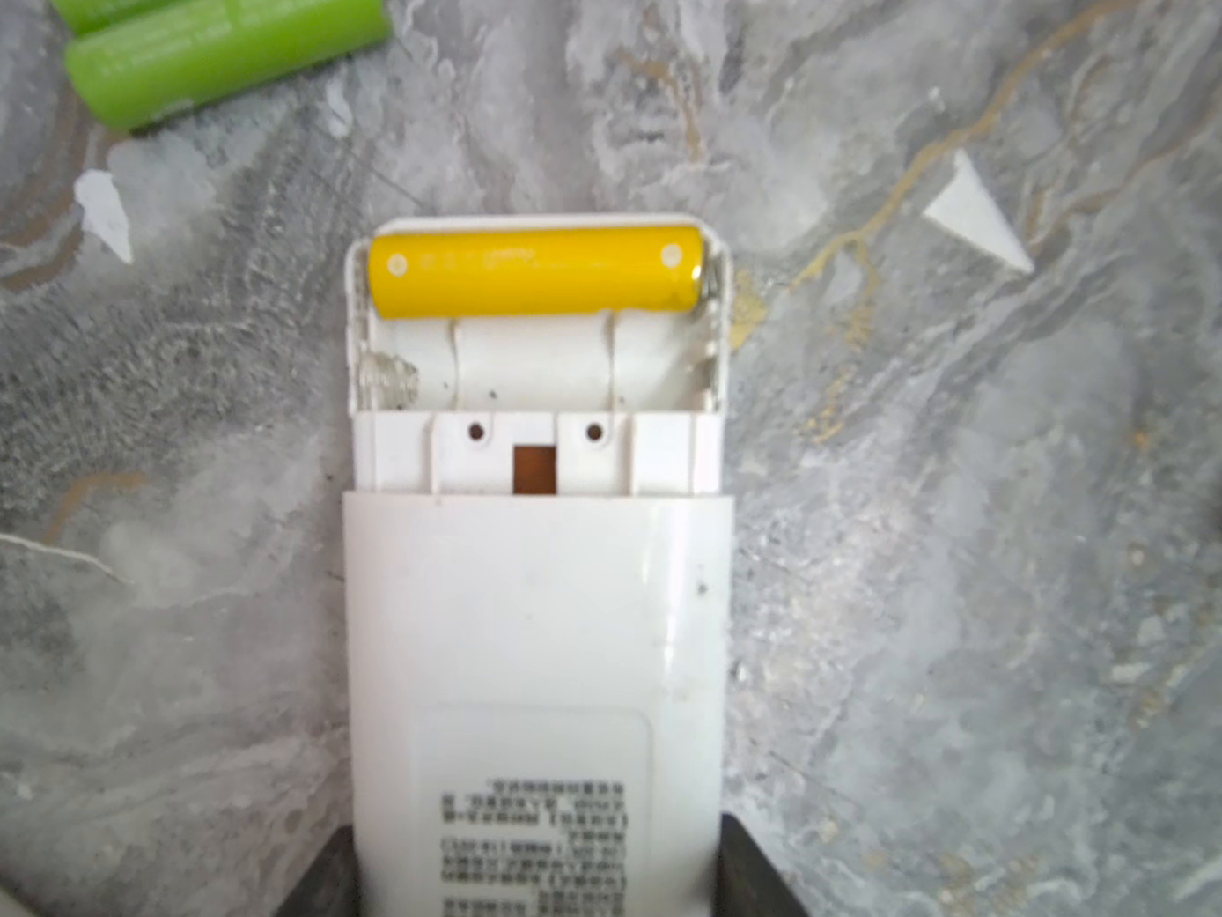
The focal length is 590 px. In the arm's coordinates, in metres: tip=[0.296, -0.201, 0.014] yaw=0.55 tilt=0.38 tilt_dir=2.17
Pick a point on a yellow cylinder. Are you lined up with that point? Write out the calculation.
Yellow cylinder: at (534, 270)
Going straight down, the gripper lands at: (525, 860)
Gap right in the image ≈ 0.001 m
Gap up in the image ≈ 0.082 m
Image right, in the arm's axes = (cos(yaw), sin(yaw)) = (cos(0.55), sin(0.55)) = (0.853, 0.523)
Image up, in the arm's axes = (-sin(yaw), cos(yaw)) = (-0.523, 0.853)
Move = gap right · image right + gap up · image up = 0.001 · (0.853, 0.523) + 0.082 · (-0.523, 0.853) = (-0.042, 0.070) m
Target = tip + move = (0.296, -0.201) + (-0.042, 0.070) = (0.254, -0.131) m
Length of the move = √((-0.042)² + 0.070²) = 0.082 m
Lined up (within 0.02 m)? 0.082 ≥ 0.02, so no
